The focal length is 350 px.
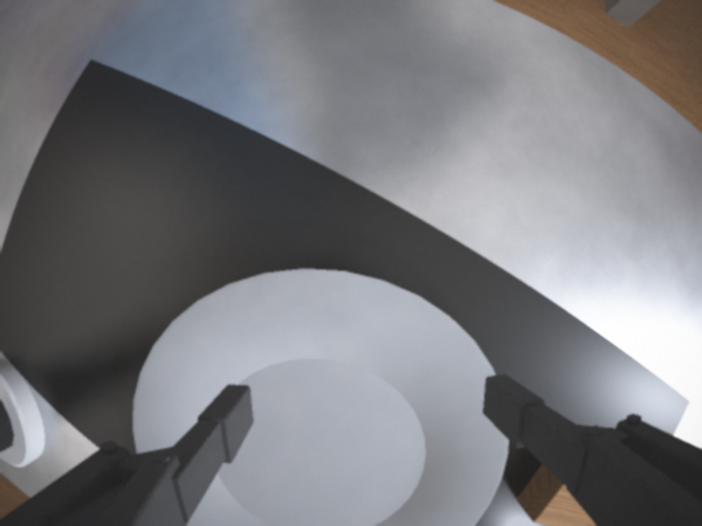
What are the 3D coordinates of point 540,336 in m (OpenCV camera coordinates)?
(0.111, 0.043, 0.183)

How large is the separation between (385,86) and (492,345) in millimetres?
158

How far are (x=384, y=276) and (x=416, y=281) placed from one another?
1.7cm

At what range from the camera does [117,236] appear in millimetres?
177

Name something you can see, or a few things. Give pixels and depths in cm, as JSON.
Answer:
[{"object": "plate", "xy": [329, 403], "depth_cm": 17.5}]

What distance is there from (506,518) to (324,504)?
128 mm

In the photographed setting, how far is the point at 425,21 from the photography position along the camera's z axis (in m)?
0.183

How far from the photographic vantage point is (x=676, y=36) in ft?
3.496

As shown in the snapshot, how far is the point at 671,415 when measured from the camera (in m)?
0.186

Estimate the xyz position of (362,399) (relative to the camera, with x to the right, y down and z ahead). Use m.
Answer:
(0.006, 0.072, 0.176)

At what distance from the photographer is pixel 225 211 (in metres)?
0.179

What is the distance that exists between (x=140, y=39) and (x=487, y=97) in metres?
0.235

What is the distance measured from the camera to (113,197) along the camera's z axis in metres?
0.177

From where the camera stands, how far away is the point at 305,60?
0.181m

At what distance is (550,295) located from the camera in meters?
0.183
